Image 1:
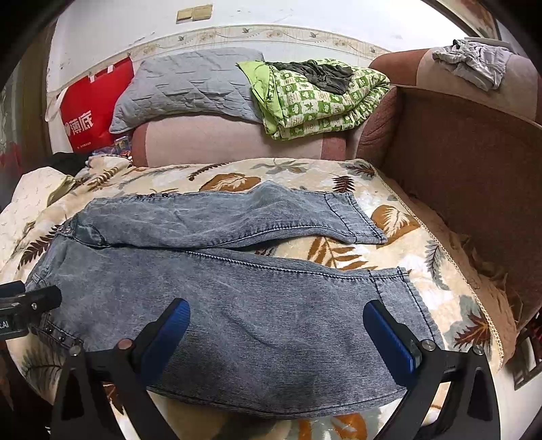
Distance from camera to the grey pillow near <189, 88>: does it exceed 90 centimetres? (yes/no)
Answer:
No.
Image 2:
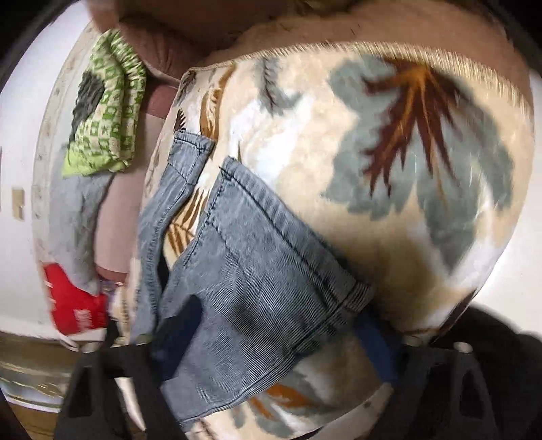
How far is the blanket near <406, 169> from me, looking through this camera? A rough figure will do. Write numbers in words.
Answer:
Nine centimetres.
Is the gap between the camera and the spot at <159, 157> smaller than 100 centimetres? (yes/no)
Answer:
Yes.
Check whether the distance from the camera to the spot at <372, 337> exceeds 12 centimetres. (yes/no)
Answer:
No.
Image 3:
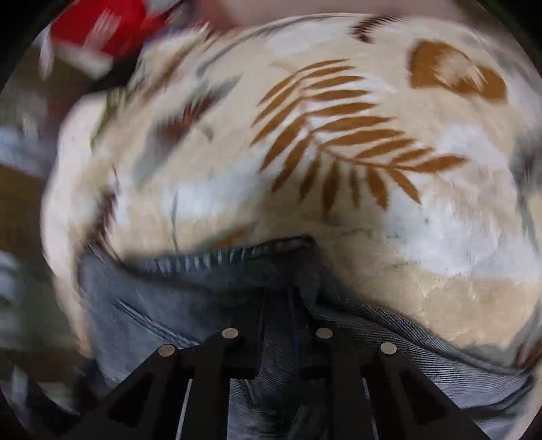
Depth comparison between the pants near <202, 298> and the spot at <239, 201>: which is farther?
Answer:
The spot at <239, 201>.
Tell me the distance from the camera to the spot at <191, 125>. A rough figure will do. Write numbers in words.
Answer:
Nineteen centimetres.
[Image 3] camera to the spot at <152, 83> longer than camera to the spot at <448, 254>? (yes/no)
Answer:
Yes.
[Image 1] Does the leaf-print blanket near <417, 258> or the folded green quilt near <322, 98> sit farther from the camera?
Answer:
The folded green quilt.
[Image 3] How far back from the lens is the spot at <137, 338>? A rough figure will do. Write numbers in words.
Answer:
Twelve centimetres.
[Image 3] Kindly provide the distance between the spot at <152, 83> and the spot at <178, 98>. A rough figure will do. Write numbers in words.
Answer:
Fourteen centimetres.
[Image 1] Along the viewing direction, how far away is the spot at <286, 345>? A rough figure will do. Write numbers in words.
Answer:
Seventeen centimetres.
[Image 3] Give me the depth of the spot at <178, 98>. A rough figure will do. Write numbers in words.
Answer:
Twenty-two centimetres.
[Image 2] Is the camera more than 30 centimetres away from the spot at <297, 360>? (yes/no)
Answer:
No.
